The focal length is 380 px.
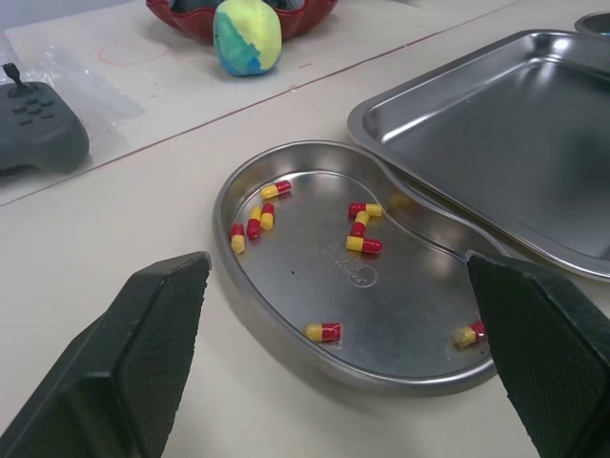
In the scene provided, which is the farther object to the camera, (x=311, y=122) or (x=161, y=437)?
(x=311, y=122)

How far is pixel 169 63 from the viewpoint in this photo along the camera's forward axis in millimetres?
402

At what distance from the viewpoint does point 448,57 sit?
0.39m

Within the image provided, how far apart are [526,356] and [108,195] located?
0.831ft

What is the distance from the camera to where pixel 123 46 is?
44.6 centimetres

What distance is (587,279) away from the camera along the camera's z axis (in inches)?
7.15

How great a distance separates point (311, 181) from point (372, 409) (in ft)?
0.49

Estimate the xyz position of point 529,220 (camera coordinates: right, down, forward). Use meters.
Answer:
(0.133, -0.007, 0.222)

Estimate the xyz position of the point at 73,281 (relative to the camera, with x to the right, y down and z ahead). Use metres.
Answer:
(-0.124, 0.025, 0.197)

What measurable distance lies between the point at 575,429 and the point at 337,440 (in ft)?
0.31

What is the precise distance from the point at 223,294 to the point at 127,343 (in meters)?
0.13

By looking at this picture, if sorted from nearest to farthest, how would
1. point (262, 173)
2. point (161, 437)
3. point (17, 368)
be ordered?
point (161, 437) < point (17, 368) < point (262, 173)

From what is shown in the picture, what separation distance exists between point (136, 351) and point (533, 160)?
0.29 meters

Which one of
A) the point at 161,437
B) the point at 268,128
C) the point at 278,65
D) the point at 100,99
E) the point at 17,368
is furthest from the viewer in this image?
the point at 278,65

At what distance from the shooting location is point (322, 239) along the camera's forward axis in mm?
220

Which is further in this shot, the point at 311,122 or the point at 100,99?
the point at 100,99

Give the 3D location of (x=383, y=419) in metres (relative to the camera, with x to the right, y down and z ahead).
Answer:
(0.029, 0.071, 0.143)

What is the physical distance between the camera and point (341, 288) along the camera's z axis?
19.5 centimetres

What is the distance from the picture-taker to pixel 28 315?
0.18 m

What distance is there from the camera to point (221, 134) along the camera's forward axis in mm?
297

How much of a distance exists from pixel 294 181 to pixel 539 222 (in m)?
0.15

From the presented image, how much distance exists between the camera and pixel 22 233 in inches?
8.89

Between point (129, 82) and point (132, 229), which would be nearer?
point (132, 229)
